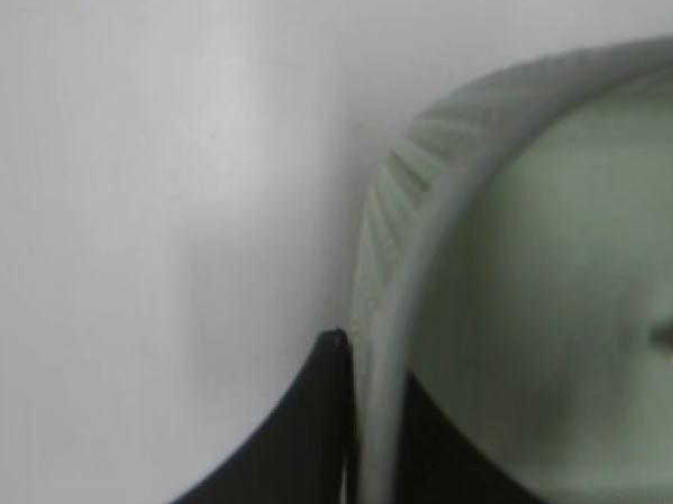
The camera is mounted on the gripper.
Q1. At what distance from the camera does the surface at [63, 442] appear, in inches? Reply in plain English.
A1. From the viewpoint of this photo, the surface at [63, 442] is 8.7 inches away.

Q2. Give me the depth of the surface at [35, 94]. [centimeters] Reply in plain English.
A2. The depth of the surface at [35, 94] is 18.0 centimeters.

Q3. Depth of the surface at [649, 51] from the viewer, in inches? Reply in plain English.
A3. The camera is separated from the surface at [649, 51] by 7.2 inches.

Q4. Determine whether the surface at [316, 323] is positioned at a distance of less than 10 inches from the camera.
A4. Yes

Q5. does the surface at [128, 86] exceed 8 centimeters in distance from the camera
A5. Yes

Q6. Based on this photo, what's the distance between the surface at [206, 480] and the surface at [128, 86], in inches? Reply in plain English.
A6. Measured in 3D, the distance from the surface at [206, 480] to the surface at [128, 86] is 5.8 inches.

